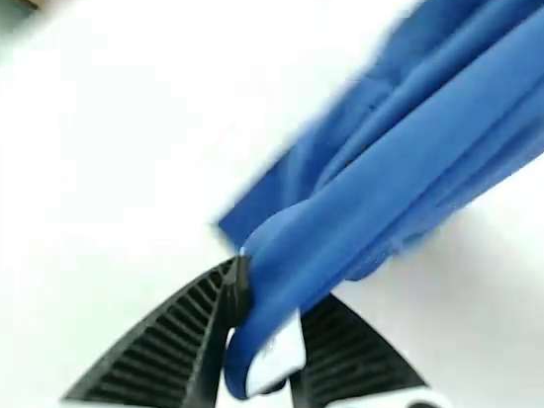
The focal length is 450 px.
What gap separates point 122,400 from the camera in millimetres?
80

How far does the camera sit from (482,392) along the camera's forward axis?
253 millimetres

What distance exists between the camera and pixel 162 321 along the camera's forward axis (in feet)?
0.332

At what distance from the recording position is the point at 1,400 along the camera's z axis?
376 millimetres

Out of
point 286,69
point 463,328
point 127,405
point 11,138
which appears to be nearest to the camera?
point 127,405

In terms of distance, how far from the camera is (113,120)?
375 mm

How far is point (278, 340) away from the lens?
0.325 ft

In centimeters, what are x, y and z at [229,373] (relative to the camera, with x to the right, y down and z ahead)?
(-1.0, 4.0, 10.6)

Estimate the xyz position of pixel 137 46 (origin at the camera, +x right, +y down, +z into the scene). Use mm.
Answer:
(-111, -130, 376)

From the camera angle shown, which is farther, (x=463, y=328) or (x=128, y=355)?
(x=463, y=328)

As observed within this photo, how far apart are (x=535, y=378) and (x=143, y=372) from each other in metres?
0.243

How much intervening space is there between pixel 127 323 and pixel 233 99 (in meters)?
0.188

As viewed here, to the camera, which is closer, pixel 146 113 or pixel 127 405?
pixel 127 405

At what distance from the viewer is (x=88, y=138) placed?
1.251 ft

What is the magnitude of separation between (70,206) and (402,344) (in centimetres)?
28.2

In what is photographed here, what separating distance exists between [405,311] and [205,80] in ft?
0.734

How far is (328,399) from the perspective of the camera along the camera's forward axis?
0.264 feet

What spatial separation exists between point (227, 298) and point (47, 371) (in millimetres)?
320

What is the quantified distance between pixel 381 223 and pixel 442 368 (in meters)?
0.197

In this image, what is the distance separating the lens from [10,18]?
1.020m

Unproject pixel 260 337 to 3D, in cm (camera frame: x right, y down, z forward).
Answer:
(-0.3, 3.1, 10.3)

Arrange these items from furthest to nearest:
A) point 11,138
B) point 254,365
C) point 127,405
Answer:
point 11,138
point 254,365
point 127,405

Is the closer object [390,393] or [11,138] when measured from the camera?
[390,393]
